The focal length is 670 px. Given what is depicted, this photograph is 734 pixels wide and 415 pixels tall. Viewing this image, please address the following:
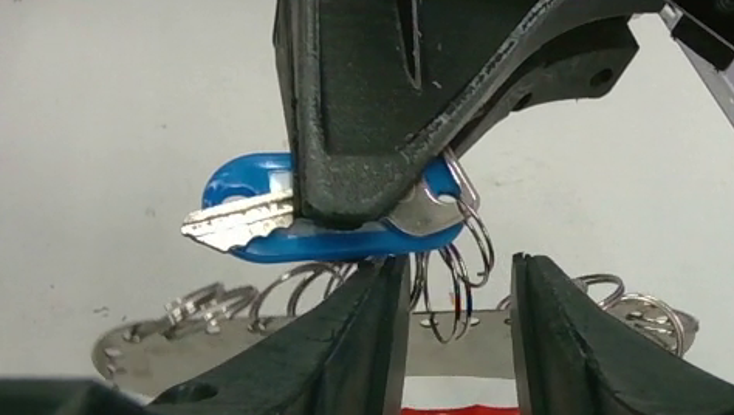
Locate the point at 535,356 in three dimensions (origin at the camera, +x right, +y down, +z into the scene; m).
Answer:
(0.028, 0.025, 0.110)

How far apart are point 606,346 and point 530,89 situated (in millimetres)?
96

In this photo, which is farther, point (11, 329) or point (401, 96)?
point (11, 329)

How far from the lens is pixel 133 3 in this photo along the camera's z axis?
0.66 m

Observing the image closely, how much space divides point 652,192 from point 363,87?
53.2 centimetres

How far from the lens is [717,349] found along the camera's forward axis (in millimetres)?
495

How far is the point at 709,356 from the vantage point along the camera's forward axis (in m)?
0.49

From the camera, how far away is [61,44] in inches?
24.45

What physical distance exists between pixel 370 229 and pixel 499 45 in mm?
50

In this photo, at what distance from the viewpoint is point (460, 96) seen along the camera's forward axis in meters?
0.13

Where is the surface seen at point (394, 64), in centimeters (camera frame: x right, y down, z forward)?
(0.6, -2.8, 13.0)

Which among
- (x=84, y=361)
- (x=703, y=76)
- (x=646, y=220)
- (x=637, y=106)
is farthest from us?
(x=703, y=76)

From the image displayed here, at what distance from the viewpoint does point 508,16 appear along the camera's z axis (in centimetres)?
14.5

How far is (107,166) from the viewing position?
546 mm

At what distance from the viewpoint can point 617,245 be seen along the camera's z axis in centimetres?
54.7

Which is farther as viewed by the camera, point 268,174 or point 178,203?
point 178,203

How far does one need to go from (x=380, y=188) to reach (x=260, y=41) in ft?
1.86

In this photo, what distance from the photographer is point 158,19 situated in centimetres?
65.4

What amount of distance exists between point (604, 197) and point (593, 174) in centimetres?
2.7

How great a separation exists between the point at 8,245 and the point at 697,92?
64.4cm

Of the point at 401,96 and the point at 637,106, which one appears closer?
the point at 401,96

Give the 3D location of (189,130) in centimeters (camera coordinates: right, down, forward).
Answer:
(-14.2, -6.3, 57.6)

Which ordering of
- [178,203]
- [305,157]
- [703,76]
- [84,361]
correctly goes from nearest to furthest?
[305,157] → [84,361] → [178,203] → [703,76]
